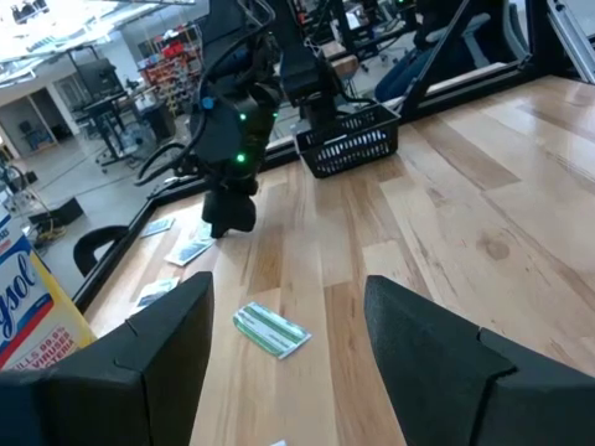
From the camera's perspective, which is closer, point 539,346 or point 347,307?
point 539,346

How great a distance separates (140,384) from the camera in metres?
0.05

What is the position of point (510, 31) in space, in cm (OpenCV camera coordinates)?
(44.0, -39.9, 87.4)

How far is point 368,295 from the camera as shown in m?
0.11

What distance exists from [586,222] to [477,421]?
0.38 metres

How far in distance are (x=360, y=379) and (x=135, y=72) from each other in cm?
533.5

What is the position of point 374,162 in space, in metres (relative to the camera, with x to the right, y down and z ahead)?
(0.121, -0.095, 0.653)

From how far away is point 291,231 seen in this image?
1.734 ft

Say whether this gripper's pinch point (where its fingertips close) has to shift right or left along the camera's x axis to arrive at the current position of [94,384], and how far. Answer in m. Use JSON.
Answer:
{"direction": "left", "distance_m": 0.021}

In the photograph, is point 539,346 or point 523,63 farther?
point 523,63

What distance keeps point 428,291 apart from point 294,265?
153 millimetres

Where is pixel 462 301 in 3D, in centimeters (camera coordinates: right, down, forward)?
(12.9, 6.2, 32.8)

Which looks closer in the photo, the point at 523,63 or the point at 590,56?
the point at 590,56

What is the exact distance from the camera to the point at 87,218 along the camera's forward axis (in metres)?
3.43

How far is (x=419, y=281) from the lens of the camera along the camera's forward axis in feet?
1.19

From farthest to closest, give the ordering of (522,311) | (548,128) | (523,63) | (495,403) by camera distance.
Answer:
1. (523,63)
2. (548,128)
3. (522,311)
4. (495,403)

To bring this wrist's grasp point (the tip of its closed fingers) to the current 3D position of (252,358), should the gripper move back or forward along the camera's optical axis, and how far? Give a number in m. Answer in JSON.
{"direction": "forward", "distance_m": 0.230}

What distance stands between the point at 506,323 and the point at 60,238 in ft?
12.82

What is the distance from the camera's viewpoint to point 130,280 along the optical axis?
0.55m

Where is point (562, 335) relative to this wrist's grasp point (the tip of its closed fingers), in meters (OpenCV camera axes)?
(0.171, 0.053, 0.165)

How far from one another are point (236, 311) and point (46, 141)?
5.30 meters

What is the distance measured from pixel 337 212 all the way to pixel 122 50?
5.14 meters

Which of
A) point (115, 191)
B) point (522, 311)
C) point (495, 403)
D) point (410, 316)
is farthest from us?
point (115, 191)

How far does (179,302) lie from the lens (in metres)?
0.08

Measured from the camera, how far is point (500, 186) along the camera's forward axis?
467 millimetres

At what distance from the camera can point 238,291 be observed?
438mm

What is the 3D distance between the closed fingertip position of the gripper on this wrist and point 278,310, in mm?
287
